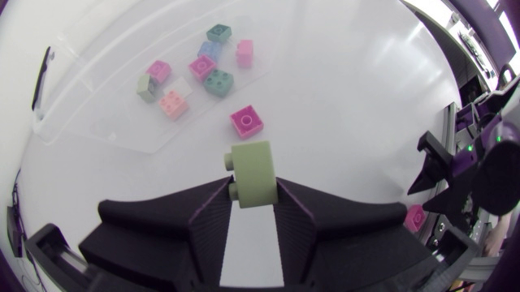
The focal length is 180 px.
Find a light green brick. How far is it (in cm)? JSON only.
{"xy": [252, 173], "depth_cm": 9.0}
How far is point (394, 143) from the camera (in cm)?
23.4
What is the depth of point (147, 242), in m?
0.04
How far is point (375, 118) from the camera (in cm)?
24.9
